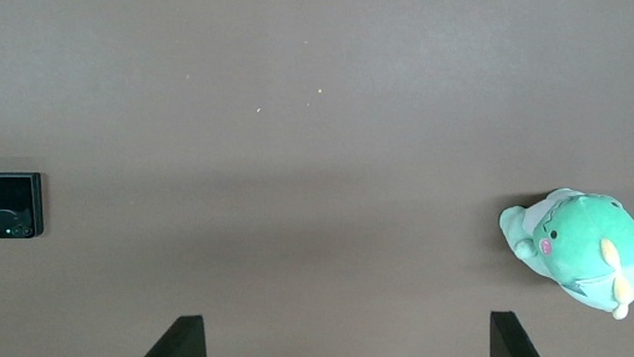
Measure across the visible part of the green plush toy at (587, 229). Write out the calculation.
True span ≈ 9.9 cm
Endpoints: (554, 279), (610, 197)
Span in pixels = √((610 − 554)² + (279 − 197)²) = 99 px
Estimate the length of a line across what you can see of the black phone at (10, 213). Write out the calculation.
True span ≈ 8.5 cm
Endpoints: (10, 172), (10, 237)
Span in pixels = 237 − 172 = 65 px
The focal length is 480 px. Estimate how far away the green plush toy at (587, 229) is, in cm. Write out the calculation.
Depth = focal length × true span / span in pixels = 480 × 9.9 / 99 = 48.0 cm
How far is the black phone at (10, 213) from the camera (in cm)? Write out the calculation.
Depth = focal length × true span / span in pixels = 480 × 8.5 / 65 = 62.8 cm
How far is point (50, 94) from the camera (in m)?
0.609
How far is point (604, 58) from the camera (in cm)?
60.8
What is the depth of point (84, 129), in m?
0.614
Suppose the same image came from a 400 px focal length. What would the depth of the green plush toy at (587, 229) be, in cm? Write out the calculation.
Depth = focal length × true span / span in pixels = 400 × 9.9 / 99 = 40.0 cm
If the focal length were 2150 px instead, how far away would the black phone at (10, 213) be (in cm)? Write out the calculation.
Depth = focal length × true span / span in pixels = 2150 × 8.5 / 65 = 281.2 cm
